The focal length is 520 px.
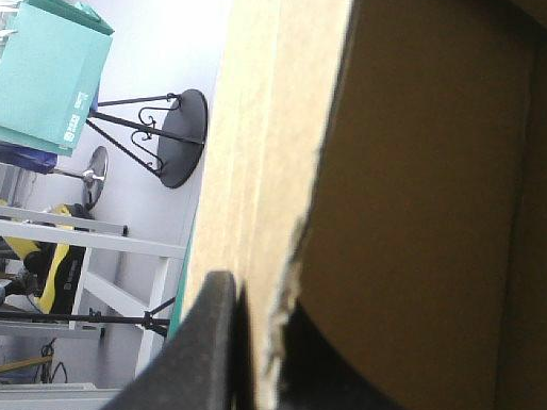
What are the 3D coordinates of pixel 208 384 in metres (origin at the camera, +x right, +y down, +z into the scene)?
(-0.009, 0.025, 0.074)

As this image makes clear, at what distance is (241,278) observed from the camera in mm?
102

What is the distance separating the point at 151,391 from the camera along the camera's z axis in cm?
7.2

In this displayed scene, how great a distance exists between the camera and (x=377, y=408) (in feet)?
0.229

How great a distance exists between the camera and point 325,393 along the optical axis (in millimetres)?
73

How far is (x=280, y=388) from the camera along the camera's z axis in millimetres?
74

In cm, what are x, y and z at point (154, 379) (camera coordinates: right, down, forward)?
(-1.7, 2.4, 7.5)

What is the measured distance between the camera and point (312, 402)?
0.071 m

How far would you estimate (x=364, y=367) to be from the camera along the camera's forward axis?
171 millimetres

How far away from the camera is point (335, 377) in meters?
0.078

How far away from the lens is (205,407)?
2.68 inches

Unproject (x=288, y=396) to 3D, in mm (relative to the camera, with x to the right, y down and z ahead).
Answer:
(2, 25, 72)
